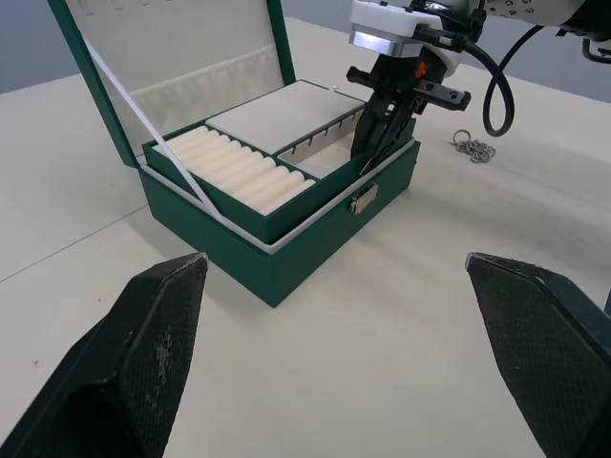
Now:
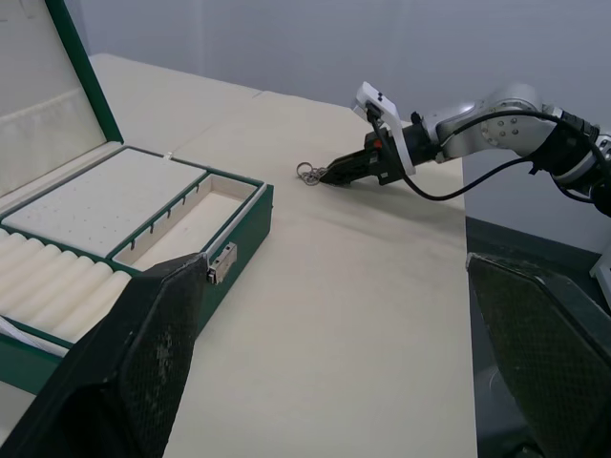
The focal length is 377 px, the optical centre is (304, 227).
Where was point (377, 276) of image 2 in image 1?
[509, 250]
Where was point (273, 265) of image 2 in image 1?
[406, 219]
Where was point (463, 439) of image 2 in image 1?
hidden
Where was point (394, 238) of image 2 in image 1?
[540, 218]
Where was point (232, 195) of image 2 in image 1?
hidden
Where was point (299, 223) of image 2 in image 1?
[440, 187]
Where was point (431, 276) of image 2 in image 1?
[572, 263]
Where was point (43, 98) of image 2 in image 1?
[245, 50]
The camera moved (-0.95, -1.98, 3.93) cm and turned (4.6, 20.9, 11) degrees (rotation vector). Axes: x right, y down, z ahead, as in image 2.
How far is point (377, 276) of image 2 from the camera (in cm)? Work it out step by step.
Same point in image 1: (509, 250)
Lens distortion: small
Without the rotation = (509, 250) rotated by (-4.6, -20.9, -11) degrees = (359, 253)
Shift in y = 253 - 276 = -23 px
Pixels from centre = 253 - 227 = 26 px
Depth = (focal length * move down - pixels from centre * move ahead) / shift = (377 * (-1.98) - 26 * 3.93) / (-23) = (-746.46 - 102.18) / (-23) = -848.64 / (-23) = 36.9 cm
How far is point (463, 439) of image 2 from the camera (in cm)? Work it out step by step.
Same point in image 1: hidden, so can't triangulate
Estimated depth ≈ 24.5 cm
